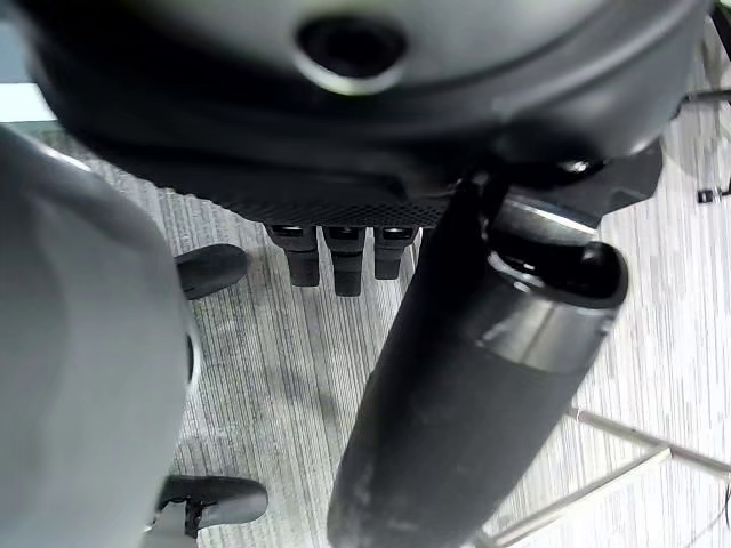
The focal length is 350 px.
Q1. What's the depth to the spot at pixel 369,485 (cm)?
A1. 7.2 centimeters.

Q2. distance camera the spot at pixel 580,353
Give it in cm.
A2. 5.5 centimeters.

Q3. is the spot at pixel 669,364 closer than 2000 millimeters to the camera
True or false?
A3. True.

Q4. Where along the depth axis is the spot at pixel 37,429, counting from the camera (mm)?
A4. 126 millimeters.

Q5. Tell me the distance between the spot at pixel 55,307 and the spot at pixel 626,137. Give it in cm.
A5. 18.8 centimeters.

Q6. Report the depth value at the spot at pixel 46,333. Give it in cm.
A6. 13.1 centimeters.

